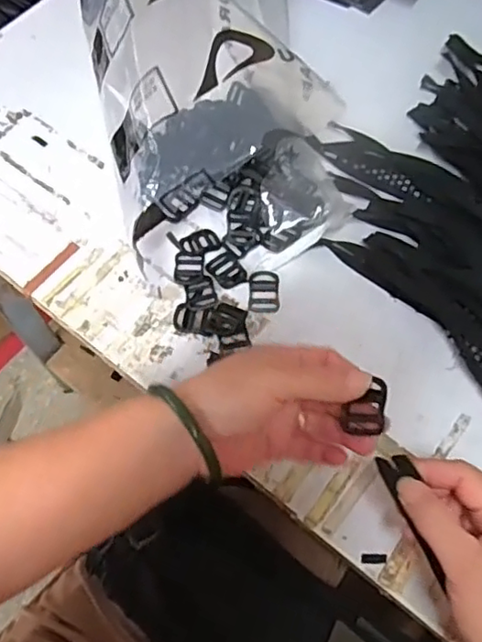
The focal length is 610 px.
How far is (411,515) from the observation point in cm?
37.1

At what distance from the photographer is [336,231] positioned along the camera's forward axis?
555mm

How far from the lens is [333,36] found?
0.659 m

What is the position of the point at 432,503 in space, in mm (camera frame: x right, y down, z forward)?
(113, 107, 370)

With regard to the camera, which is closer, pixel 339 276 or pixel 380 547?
pixel 380 547

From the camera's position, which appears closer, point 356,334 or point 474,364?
point 474,364

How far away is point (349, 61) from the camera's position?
64.5 centimetres

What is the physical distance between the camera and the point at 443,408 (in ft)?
1.640

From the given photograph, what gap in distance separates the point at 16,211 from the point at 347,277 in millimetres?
314

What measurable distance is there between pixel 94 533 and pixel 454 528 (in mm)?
205

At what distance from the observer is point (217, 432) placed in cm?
36.3

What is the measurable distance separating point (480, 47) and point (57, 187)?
47.7cm

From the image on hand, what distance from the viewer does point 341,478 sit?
0.476 m

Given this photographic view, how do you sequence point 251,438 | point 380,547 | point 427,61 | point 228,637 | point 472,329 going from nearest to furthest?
point 251,438
point 380,547
point 472,329
point 228,637
point 427,61

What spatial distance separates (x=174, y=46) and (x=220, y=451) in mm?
400

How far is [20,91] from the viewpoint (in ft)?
2.067

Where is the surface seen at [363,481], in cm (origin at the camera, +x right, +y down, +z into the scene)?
(9.3, 12.1, 47.5)

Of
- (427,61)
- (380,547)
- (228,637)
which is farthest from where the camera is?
(427,61)

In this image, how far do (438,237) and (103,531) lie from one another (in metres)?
0.363

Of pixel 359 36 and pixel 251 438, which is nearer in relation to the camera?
pixel 251 438

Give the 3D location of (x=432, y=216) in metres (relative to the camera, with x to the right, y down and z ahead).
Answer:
(0.168, -0.092, 0.535)

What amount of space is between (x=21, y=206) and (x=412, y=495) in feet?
1.392

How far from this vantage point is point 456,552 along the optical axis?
0.349 meters
